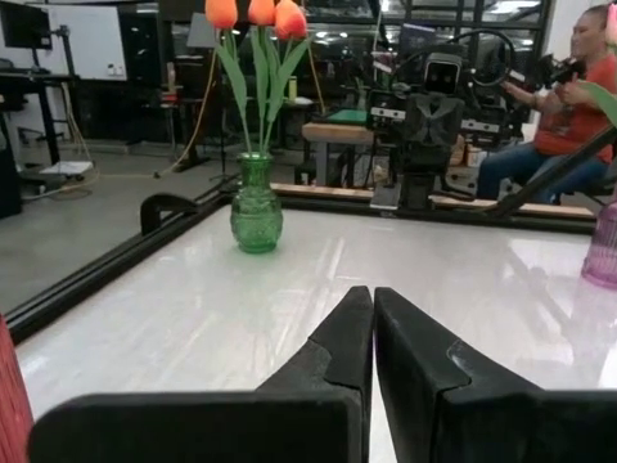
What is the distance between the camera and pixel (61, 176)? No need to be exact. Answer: About 4014 millimetres.
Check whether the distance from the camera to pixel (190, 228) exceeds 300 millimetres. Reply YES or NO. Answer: YES
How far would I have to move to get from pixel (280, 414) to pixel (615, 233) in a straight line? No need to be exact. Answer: Best guess: 601 millimetres.
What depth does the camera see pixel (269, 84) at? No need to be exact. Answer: Around 525 millimetres.
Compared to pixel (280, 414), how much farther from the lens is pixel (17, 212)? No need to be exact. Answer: 3391 millimetres.
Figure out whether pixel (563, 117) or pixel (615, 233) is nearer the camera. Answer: Pixel (615, 233), I think.
